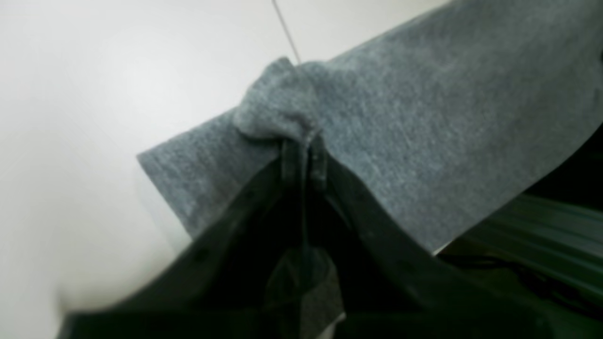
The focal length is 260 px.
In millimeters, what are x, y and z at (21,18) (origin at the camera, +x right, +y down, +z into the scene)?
(-99, -54, 86)

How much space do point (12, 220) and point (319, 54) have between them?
0.469 feet

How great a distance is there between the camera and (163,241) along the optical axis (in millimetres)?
113

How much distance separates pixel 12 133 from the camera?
0.090 m

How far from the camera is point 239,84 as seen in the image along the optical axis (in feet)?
0.371

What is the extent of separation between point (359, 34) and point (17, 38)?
0.138 metres

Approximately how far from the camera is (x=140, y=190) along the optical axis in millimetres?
108

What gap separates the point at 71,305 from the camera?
4.16 inches

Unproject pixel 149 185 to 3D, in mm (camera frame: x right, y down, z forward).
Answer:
(-66, 6, 108)

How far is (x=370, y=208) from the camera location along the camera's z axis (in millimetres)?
76

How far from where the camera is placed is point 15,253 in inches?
3.78

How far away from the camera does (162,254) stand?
0.114 m

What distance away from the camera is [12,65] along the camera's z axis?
8.7cm

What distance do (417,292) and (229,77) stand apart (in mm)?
106

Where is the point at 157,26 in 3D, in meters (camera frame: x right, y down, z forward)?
(-0.059, -0.058, 0.100)
